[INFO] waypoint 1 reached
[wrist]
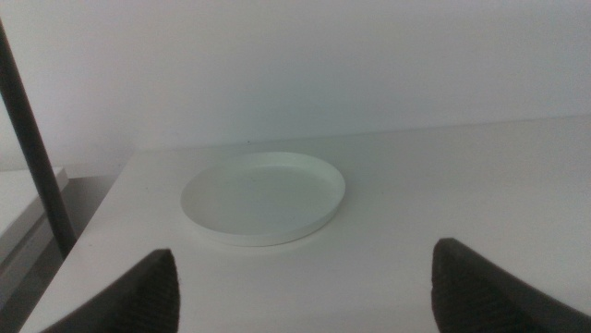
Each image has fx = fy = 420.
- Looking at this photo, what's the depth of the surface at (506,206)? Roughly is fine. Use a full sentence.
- The surface at (506,206) has a depth from the camera of 445 millimetres.
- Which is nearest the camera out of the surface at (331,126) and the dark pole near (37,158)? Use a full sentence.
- Of the surface at (331,126) and the dark pole near (37,158), the shallower in depth is the dark pole near (37,158).
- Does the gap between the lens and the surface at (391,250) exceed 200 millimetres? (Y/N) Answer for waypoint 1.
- Y
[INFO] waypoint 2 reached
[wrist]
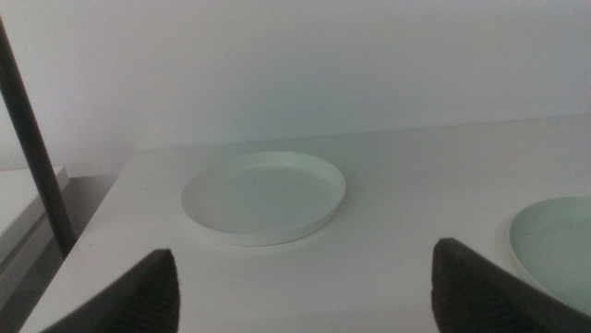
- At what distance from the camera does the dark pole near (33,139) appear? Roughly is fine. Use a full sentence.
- From the viewpoint of this photo, the dark pole near (33,139) is 378 millimetres away.
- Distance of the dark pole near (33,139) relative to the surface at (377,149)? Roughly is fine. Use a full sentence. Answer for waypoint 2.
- In the real scene, the surface at (377,149) and the dark pole near (33,139) are separated by 413 millimetres, point to point.
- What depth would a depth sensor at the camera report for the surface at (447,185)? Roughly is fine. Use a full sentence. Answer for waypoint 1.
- From where the picture was taken, the surface at (447,185) is about 495 millimetres away.
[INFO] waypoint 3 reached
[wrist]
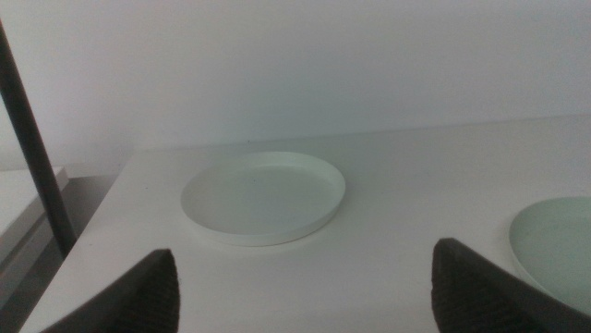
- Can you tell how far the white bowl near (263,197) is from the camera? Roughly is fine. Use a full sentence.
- The white bowl near (263,197) is at a depth of 487 millimetres.
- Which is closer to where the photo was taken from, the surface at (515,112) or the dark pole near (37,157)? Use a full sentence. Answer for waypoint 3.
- Of the surface at (515,112) and the dark pole near (37,157), the lower depth value goes to the dark pole near (37,157).
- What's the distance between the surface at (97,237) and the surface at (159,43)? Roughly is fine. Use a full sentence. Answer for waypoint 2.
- The 3D distance between the surface at (97,237) and the surface at (159,43) comes to 275 millimetres.
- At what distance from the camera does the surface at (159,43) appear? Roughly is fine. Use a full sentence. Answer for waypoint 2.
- The surface at (159,43) lies at roughly 569 millimetres from the camera.
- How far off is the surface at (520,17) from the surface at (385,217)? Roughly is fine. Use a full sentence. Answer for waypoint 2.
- In the real scene, the surface at (385,217) and the surface at (520,17) are separated by 369 millimetres, point to point.
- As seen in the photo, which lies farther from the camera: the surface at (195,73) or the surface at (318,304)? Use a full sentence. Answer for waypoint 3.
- Of the surface at (195,73) and the surface at (318,304), the one with the larger depth is the surface at (195,73).
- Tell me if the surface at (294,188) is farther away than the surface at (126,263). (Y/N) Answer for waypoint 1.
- Y
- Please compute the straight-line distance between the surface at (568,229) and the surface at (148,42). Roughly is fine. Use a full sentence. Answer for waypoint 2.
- The estimated distance from the surface at (148,42) to the surface at (568,229) is 541 millimetres.
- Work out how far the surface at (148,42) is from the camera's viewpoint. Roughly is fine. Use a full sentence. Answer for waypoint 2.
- In camera coordinates, the surface at (148,42) has a depth of 568 millimetres.
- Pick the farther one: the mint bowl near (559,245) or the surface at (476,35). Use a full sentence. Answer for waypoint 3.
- Between the mint bowl near (559,245) and the surface at (476,35), the more distant from the lens is the surface at (476,35).
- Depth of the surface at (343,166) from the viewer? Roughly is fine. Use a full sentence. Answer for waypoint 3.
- In camera coordinates, the surface at (343,166) has a depth of 555 millimetres.
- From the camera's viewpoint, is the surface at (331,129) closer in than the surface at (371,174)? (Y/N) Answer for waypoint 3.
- N
